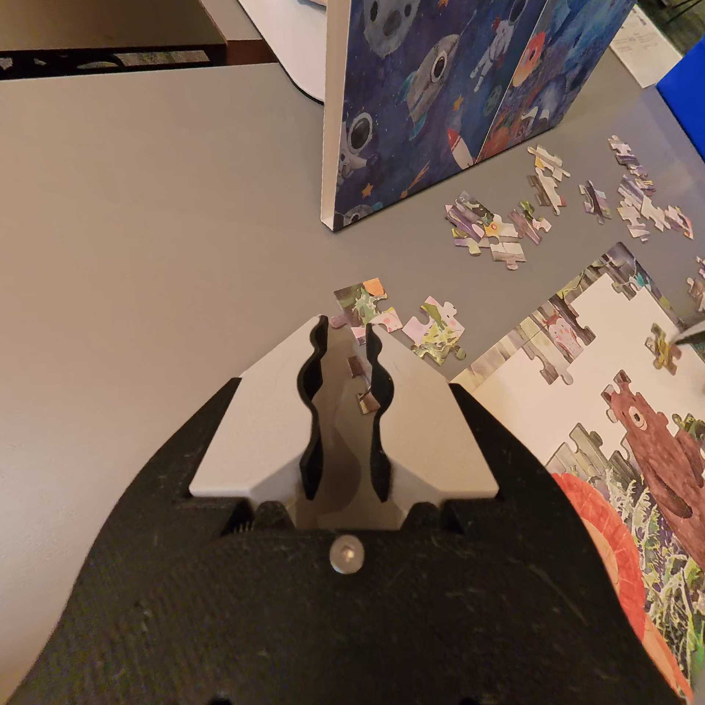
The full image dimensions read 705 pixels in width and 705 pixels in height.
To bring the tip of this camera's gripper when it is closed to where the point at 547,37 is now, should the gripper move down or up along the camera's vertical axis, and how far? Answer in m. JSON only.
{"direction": "up", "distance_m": 0.186}

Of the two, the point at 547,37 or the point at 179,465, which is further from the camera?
the point at 547,37

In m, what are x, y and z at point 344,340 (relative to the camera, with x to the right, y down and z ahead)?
(-0.004, -0.007, 0.163)

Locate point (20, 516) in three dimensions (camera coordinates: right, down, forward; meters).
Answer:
(-0.117, 0.058, 0.105)

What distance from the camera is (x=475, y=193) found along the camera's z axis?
233 millimetres

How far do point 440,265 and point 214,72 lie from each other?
18.9 cm

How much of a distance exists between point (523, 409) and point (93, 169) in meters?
0.27

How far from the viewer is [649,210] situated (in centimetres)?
31.2

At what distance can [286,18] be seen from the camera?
0.22 meters

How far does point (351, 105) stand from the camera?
0.13m

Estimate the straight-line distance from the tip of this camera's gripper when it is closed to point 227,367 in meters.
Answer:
0.06

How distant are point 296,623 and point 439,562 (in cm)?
2.4

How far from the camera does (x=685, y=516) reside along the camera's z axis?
0.664 ft

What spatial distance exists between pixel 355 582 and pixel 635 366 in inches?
11.44

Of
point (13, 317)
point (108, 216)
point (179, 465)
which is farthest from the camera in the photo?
point (108, 216)

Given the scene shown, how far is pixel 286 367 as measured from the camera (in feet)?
0.33

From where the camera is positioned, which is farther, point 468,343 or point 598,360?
point 598,360

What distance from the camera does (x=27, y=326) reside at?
0.396ft

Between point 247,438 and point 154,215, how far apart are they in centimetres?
13.9

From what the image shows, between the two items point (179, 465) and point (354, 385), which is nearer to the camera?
point (179, 465)

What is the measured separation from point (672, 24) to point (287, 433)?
16.931 feet

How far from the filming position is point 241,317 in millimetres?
149

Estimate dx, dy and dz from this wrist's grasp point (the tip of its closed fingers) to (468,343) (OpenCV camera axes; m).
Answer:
(0.074, 0.008, 0.037)

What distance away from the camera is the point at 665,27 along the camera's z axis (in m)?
2.74

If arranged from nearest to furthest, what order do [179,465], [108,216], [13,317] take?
[179,465]
[13,317]
[108,216]

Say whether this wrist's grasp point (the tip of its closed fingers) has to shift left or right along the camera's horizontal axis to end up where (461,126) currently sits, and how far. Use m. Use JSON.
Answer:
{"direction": "right", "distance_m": 0.071}

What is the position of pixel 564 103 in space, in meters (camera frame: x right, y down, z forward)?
(0.196, -0.230, 0.274)
